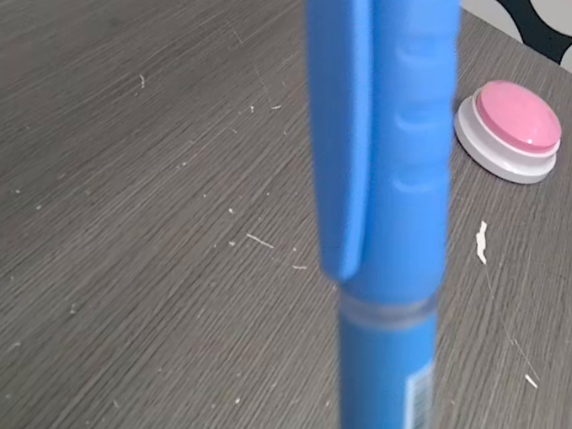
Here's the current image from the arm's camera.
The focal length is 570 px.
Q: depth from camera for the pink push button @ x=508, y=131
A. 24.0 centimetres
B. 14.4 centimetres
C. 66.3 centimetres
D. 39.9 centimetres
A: D
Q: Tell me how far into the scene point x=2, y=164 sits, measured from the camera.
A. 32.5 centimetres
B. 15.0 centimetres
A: A
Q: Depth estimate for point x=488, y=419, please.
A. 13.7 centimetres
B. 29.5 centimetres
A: B
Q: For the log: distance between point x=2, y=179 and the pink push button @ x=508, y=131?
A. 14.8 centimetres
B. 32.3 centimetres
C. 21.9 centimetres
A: B
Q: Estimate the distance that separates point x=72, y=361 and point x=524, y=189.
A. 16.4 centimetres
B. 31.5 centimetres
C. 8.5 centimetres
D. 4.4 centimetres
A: B
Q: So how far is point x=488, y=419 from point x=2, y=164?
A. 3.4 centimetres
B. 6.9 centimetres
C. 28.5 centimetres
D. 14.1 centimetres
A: C
